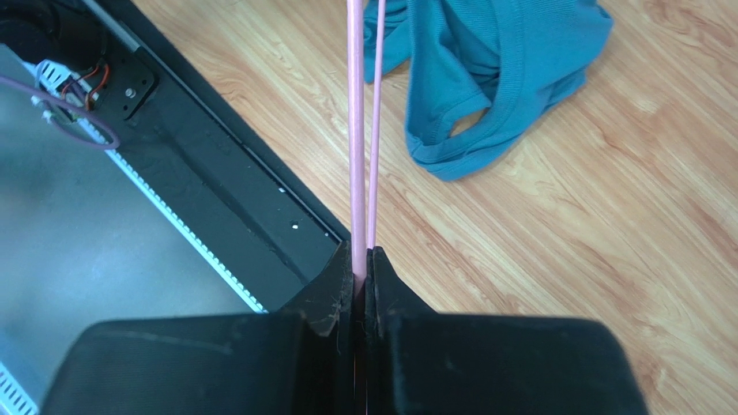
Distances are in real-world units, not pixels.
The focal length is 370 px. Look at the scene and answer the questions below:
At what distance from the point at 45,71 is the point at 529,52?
0.589 metres

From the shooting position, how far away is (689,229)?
1.132ft

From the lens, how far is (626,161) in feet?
1.159

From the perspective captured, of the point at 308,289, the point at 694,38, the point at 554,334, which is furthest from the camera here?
the point at 694,38

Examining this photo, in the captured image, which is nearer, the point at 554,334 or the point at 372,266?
the point at 554,334

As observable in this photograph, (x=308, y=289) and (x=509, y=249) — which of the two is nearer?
(x=308, y=289)

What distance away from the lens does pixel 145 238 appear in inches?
18.21

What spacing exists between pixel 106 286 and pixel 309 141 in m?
0.331

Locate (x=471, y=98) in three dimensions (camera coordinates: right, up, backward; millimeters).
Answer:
(104, 104, -359)

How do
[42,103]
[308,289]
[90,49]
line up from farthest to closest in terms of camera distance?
[42,103] > [90,49] > [308,289]

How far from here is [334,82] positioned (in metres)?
0.408

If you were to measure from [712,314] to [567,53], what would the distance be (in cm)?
27.9

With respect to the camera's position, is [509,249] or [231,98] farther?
[231,98]

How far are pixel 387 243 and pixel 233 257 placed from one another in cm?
18.3

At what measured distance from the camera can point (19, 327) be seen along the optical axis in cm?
51.3

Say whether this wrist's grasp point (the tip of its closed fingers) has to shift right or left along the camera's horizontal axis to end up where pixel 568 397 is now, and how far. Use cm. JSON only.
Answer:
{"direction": "right", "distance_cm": 1.7}

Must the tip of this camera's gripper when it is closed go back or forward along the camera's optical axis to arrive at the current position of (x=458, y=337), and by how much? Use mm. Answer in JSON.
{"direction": "back", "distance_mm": 116}

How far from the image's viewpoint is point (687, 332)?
1.146ft

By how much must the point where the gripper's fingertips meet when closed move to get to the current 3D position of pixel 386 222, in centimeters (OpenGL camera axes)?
(2.4, -0.1, -25.3)

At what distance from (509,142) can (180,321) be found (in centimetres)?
36.8

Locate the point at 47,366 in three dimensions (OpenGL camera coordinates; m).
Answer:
(-0.435, -0.221, -0.506)

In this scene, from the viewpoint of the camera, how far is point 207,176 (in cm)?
44.1

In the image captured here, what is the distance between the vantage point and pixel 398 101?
394mm

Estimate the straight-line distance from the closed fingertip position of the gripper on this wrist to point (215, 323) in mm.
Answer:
116

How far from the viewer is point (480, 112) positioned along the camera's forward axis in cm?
37.5

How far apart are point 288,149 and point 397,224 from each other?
0.490ft

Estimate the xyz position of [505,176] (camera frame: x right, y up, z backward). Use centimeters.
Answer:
(14.4, 3.0, -37.6)
